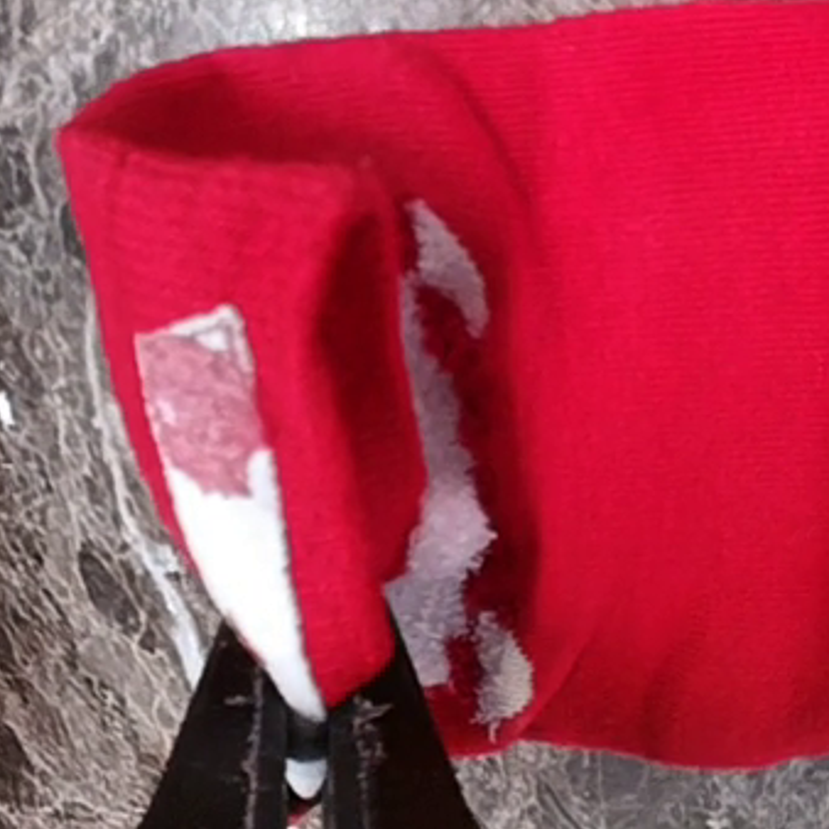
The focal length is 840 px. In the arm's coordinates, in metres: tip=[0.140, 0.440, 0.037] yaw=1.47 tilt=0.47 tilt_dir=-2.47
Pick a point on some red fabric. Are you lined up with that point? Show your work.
Red fabric: pixel (786, 374)
Going straight down, the gripper lands at: (380, 534)
Offset right in the picture ≈ 0.041 m
Offset up in the picture ≈ 0.031 m
Picture right, in the arm's axes = (cos(yaw), sin(yaw)) = (cos(1.47), sin(1.47)) = (0.101, 0.995)
Picture up, in the arm's axes = (-sin(yaw), cos(yaw)) = (-0.995, 0.101)
Move = offset right · picture right + offset up · picture up = 0.041 · (0.101, 0.995) + 0.031 · (-0.995, 0.101) = (-0.027, 0.044) m
New position = tip + move = (0.140, 0.440) + (-0.027, 0.044) = (0.113, 0.484) m
Length of the move = √((-0.027)² + 0.044²) = 0.052 m
Lined up (within 0.02 m)? 0.052 ≥ 0.02, so no
